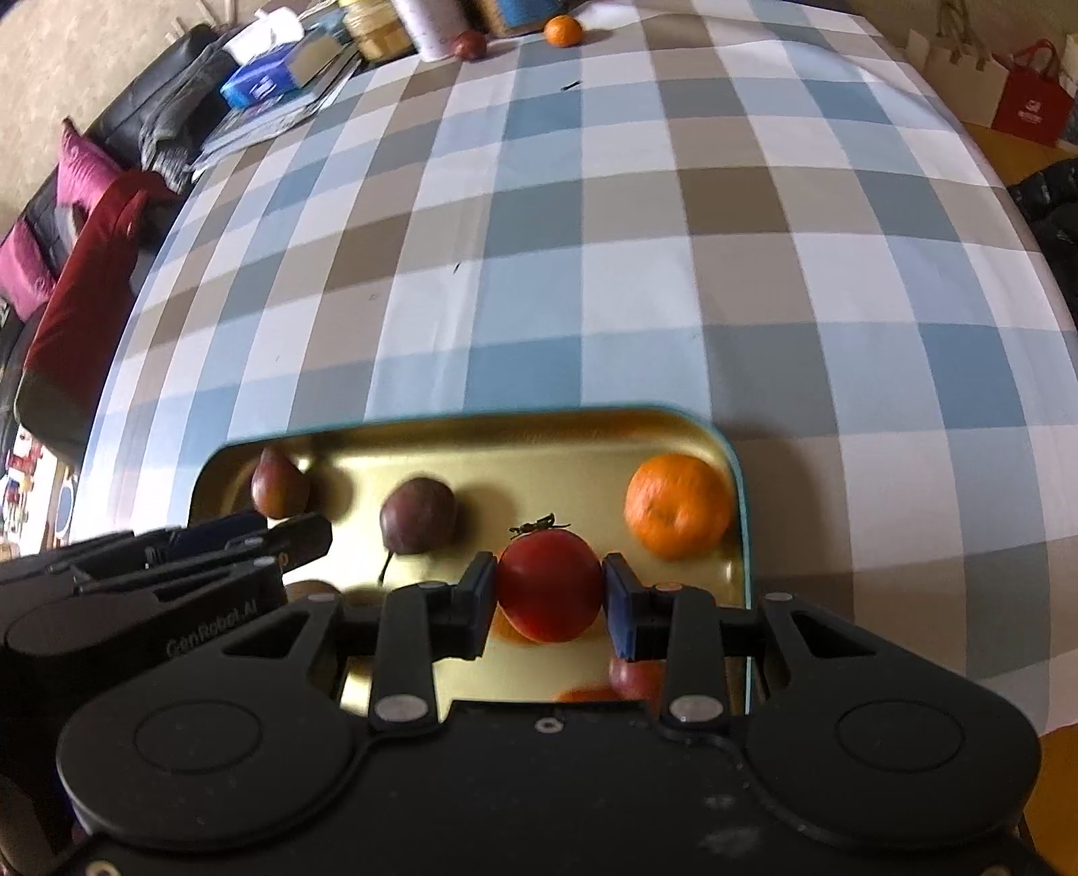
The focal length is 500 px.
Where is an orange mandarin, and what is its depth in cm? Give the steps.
Location: (678, 506)
Opposite edges: (623, 512), (733, 500)
Apparent span = √((733 − 623)² + (512 − 500)²) = 111 px
True span ≈ 4.6 cm
Distance = focal length × true span / apparent span = 500 × 4.6 / 111 = 20.7 cm
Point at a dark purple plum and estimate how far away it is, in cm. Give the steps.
Location: (418, 516)
Opposite edges: (380, 529), (452, 530)
Apparent span = √((452 − 380)² + (530 − 529)²) = 72 px
True span ≈ 3.4 cm
Distance = focal length × true span / apparent span = 500 × 3.4 / 72 = 23.6 cm
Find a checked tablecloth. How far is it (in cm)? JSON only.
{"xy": [607, 236], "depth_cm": 28.5}
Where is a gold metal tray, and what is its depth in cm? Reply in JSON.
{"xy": [732, 465], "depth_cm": 19.3}
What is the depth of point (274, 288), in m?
0.352
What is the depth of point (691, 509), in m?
0.189
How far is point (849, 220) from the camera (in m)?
0.251
